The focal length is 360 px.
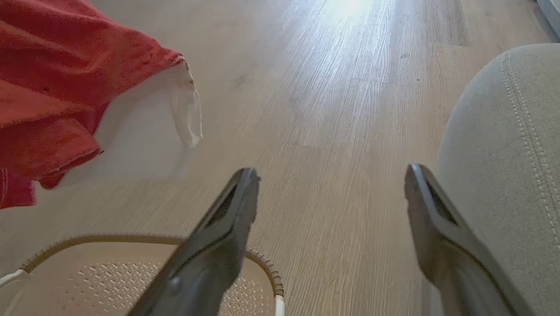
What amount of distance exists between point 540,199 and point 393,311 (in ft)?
1.092

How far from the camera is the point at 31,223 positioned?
26.94 inches

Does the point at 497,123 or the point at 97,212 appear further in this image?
the point at 97,212

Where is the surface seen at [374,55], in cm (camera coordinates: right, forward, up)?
(28.0, 103.9, 29.9)

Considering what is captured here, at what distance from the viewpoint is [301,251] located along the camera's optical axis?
602 mm

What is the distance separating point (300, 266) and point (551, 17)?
1.164 metres

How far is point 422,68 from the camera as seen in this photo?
981 millimetres

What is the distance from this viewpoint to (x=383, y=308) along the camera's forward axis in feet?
1.743

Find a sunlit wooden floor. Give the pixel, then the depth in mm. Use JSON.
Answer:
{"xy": [335, 15], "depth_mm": 1250}

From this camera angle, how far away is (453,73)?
3.147ft

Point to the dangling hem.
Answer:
(185, 96)

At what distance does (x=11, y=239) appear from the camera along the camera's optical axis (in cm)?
66.4

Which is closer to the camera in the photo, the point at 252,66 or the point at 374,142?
the point at 374,142

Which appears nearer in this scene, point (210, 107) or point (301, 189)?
point (301, 189)

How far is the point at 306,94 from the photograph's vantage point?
0.910 metres

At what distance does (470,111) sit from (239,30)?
3.001 ft

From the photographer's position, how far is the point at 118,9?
132.1cm

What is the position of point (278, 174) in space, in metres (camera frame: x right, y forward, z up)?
(0.000, 0.725, -0.031)

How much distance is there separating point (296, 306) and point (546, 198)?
38.3 cm
